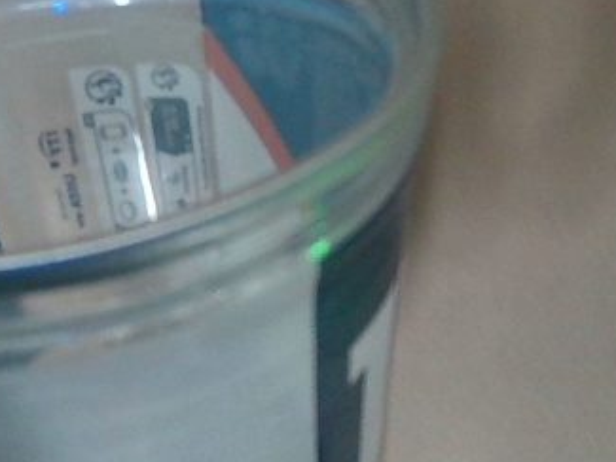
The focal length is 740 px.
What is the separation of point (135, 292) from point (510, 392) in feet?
0.514

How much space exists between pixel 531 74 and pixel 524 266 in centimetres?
4.7

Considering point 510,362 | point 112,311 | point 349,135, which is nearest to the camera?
point 112,311

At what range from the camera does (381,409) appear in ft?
0.630

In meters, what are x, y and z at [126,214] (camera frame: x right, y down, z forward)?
(-0.037, -0.003, 0.148)

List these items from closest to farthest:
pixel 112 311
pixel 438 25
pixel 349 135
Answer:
pixel 112 311, pixel 349 135, pixel 438 25

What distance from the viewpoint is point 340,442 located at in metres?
0.132

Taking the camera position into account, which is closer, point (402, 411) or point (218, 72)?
point (218, 72)

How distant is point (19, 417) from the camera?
0.222 ft

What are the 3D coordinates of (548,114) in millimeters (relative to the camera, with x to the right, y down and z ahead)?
(50, -24, 164)

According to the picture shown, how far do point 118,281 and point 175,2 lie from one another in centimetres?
7.8

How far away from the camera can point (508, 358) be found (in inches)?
7.80

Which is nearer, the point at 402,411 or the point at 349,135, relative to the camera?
the point at 349,135

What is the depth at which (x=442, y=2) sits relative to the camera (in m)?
0.151

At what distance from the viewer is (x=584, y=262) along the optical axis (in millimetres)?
183

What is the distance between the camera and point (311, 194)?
0.115 metres

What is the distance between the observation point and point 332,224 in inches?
4.50

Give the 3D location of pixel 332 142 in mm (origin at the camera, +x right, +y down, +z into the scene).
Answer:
(4, -14, 126)

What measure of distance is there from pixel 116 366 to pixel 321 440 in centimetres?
3.5

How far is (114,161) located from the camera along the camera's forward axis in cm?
14.5

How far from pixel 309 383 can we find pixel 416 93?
0.081m

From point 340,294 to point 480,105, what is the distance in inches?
2.42
